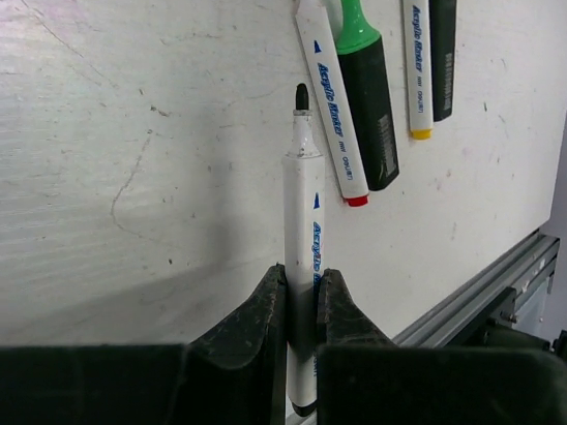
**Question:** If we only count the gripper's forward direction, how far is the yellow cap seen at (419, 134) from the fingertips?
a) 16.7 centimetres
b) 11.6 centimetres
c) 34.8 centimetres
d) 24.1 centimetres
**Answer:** b)

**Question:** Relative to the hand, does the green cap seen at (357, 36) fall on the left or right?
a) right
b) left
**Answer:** a)

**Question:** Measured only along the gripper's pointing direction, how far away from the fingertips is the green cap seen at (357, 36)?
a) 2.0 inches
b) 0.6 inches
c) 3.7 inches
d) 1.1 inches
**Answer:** c)

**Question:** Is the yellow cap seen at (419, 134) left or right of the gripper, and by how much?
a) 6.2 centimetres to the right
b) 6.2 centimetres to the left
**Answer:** a)

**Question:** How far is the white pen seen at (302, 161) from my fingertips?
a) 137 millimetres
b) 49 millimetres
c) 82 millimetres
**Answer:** b)

